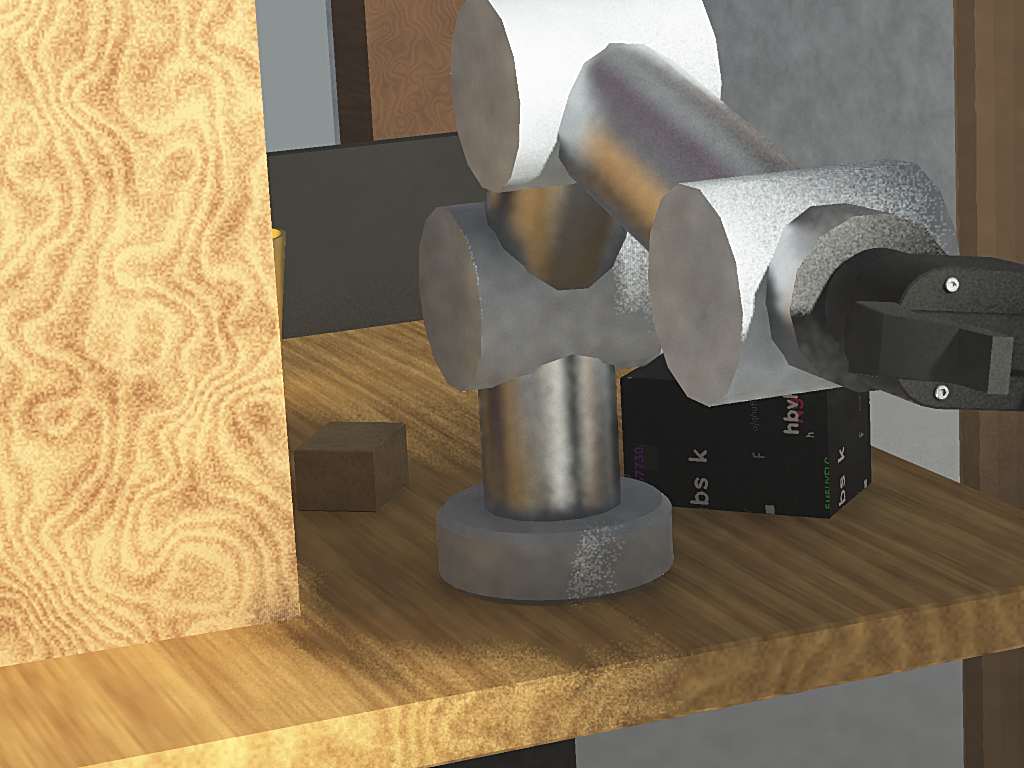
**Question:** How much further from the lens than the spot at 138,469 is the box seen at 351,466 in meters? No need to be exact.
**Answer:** 0.2

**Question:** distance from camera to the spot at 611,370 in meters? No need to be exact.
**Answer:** 1.2

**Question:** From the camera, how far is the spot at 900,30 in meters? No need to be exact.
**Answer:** 5.1

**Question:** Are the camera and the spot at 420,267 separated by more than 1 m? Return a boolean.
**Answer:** true

